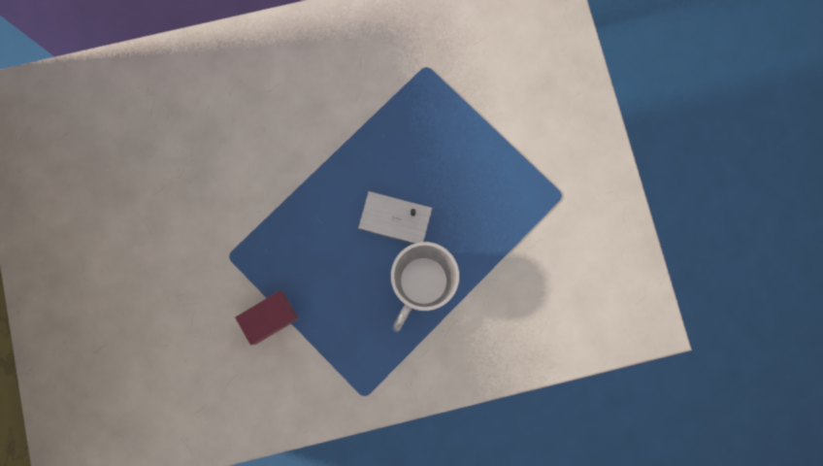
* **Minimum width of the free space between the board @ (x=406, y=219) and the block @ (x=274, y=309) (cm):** 13.1
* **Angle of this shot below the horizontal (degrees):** 82
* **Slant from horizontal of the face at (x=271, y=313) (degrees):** 0
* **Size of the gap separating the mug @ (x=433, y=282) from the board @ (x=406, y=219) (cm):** 1.0
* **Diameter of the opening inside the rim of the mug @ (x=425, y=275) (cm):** 7.5
